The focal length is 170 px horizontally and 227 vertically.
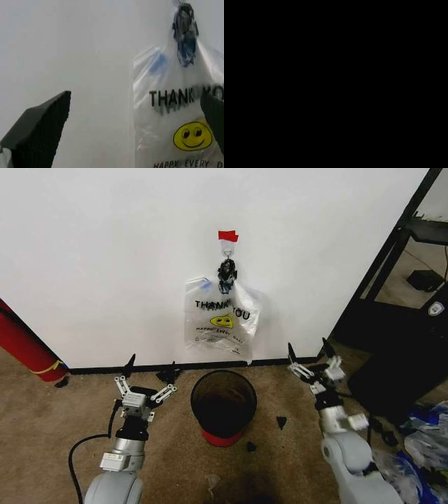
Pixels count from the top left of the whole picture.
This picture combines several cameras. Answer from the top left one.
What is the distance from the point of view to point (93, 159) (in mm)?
426

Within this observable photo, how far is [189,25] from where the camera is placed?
1.345 feet

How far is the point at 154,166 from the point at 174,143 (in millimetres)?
71

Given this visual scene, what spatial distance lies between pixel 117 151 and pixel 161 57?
21.9 cm

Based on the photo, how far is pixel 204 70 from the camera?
15.87 inches

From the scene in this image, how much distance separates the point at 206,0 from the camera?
43.8 centimetres

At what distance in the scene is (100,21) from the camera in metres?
0.416

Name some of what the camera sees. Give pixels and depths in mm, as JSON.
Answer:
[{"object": "bag", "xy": [191, 130], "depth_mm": 422}]

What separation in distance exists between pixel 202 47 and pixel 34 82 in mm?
422

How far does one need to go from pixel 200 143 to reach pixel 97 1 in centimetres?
38.2

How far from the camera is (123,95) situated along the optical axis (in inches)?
16.81

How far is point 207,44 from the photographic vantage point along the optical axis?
44.2 cm

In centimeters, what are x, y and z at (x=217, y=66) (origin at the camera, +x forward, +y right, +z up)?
(38.8, 25.8, 3.2)

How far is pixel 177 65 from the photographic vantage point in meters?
0.420

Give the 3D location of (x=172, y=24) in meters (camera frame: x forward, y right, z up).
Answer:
(0.423, 0.158, 0.115)
